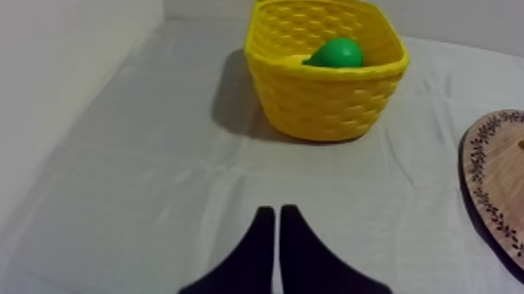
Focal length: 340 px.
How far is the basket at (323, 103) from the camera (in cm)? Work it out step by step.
True size ≈ 17.4 cm
Opposite edges: (244, 51), (397, 83)
Apparent size = sqrt((397 - 244)^2 + (83 - 51)^2) = 156 px
Distance from the camera = focal length * true size / apparent size = 340 * 17.4 / 156 = 37.9 cm
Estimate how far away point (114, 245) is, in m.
0.315
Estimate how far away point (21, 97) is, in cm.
35.2
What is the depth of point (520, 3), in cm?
53.9
